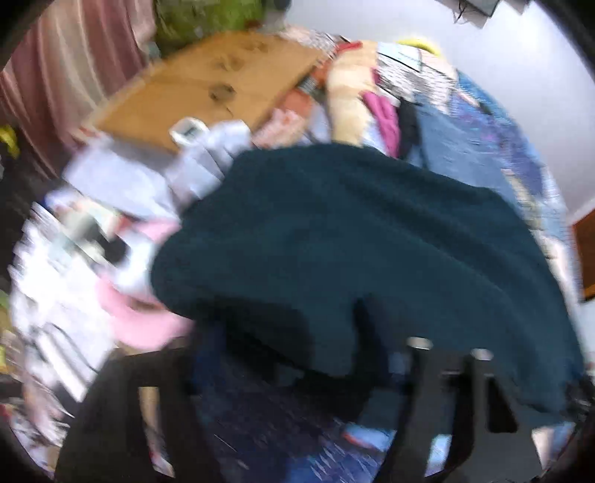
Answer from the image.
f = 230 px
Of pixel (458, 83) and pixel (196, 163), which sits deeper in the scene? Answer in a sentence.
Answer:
I'd go with pixel (458, 83).
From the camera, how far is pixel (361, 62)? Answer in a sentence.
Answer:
It's roughly 15.8 in from the lens.
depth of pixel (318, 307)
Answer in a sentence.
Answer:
I'd say 4.9 in.
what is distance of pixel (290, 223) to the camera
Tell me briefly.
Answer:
Approximately 6.3 in.
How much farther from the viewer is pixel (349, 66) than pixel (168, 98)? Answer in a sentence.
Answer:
I'd say 3.8 in.
